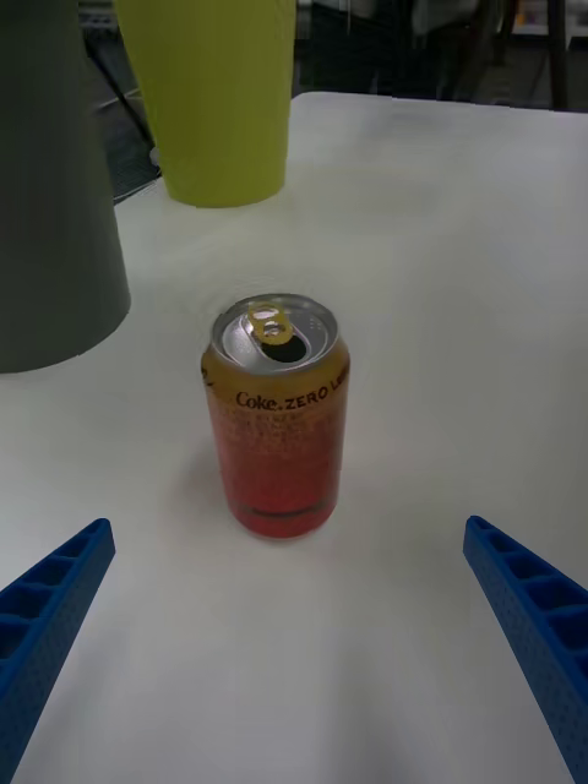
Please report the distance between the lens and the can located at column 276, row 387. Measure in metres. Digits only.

0.192

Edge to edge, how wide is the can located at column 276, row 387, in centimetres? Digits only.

6.1

